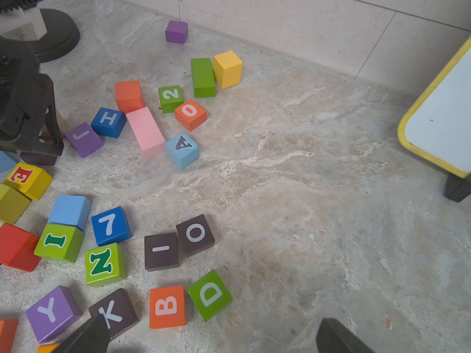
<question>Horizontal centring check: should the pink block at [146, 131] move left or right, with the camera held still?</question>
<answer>right</answer>
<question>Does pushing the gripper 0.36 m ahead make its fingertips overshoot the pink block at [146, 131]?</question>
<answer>Yes.</answer>
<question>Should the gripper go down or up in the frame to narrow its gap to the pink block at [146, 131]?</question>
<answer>up</answer>
